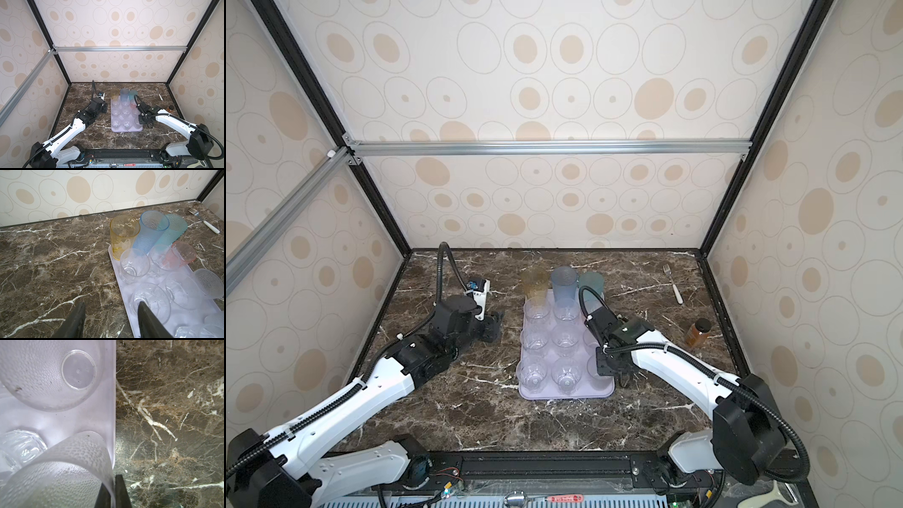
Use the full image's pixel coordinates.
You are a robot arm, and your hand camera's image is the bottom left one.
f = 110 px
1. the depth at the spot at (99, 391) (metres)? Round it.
0.15 metres.
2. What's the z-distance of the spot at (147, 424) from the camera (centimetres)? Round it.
17 centimetres.
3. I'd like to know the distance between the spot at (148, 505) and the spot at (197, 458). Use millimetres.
116 millimetres.
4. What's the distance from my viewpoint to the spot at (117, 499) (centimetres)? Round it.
7 centimetres.
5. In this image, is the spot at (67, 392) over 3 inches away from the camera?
Yes.
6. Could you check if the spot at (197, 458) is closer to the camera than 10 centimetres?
No.
